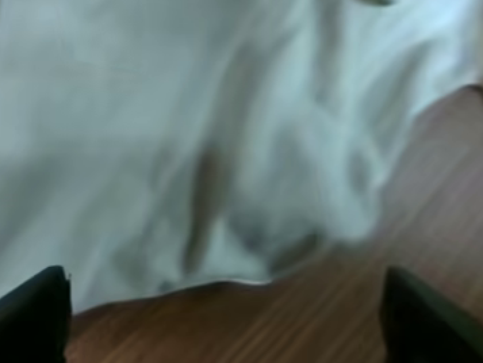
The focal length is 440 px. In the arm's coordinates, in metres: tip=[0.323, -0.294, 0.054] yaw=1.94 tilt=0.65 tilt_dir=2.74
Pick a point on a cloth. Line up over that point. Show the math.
Cloth: pixel (157, 71)
Spot straight below the gripper: (138, 225)
Gap right in the picture ≈ 0.006 m
Gap up in the picture ≈ 0.054 m
Picture right, in the arm's axes = (cos(yaw), sin(yaw)) = (cos(1.94), sin(1.94)) = (-0.361, 0.933)
Picture up, in the arm's axes = (-sin(yaw), cos(yaw)) = (-0.933, -0.361)
Move = gap right × picture right + gap up × picture up = 0.006 × (-0.361, 0.933) + 0.054 × (-0.933, -0.361) = (-0.053, -0.014) m
New position = tip + move = (0.323, -0.294) + (-0.053, -0.014) = (0.270, -0.308) m
Length of the move = √((-0.053)² + (-0.014)²) = 0.055 m
Lined up already (within 0.02 m)? 0.055 ≥ 0.02, so no
